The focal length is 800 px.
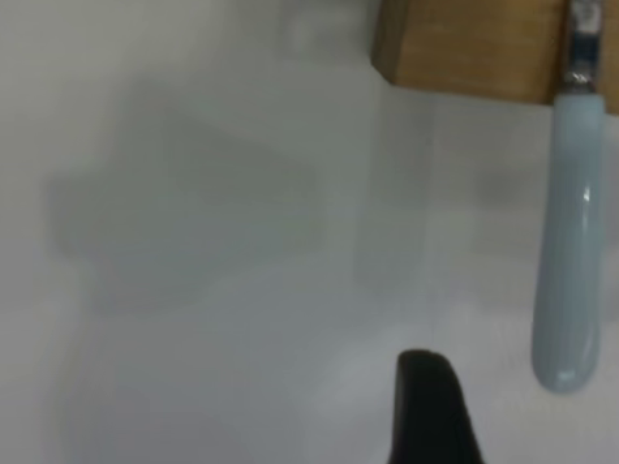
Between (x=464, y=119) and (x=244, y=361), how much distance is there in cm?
9.5

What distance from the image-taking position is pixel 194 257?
0.23 m

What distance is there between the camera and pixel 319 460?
0.820 feet

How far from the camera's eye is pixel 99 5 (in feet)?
0.67

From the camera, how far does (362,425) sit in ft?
0.81

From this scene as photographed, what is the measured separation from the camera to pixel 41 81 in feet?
0.69

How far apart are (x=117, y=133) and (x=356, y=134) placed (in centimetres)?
6.5

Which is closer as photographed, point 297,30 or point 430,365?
point 430,365

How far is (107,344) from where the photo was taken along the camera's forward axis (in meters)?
0.23

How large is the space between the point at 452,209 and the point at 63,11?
0.388ft

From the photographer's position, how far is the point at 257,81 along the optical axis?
21.5cm

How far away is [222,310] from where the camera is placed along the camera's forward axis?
233mm

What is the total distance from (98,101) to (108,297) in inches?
2.22

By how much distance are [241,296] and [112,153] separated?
55 millimetres

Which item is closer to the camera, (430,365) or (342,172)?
(430,365)

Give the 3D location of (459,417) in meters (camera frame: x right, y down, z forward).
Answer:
(0.019, 0.024, 0.103)

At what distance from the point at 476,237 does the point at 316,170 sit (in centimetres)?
5.1

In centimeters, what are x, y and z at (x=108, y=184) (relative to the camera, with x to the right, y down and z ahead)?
(-5.5, -1.3, 21.9)

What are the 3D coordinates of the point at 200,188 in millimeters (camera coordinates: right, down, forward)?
(-31, -12, 222)

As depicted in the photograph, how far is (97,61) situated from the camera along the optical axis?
0.21 m
